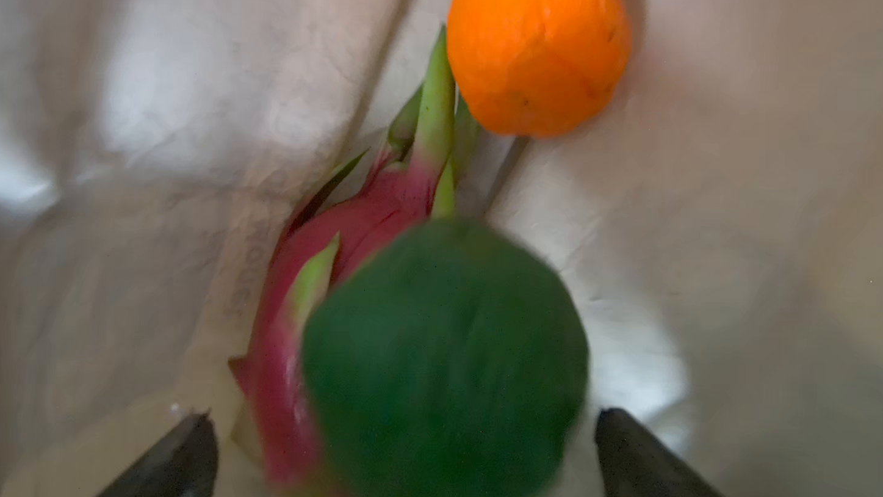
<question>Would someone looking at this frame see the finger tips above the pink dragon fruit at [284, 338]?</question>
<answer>No</answer>
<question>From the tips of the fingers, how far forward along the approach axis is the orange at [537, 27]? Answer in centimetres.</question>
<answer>7.5cm</answer>
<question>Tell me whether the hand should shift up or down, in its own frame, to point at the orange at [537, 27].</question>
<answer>Up</answer>
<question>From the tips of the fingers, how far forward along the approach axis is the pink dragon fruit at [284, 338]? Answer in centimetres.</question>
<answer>4.1cm</answer>
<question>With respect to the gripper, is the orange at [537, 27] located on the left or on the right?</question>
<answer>Right</answer>
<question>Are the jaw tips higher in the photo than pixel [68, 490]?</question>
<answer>Yes</answer>
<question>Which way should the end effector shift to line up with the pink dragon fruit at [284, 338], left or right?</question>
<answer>Left</answer>
